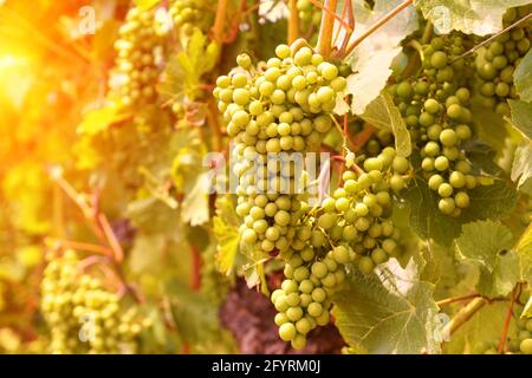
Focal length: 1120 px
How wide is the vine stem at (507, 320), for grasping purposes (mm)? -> 4 mm
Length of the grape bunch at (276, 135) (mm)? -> 157 mm
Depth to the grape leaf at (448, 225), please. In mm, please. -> 921 mm
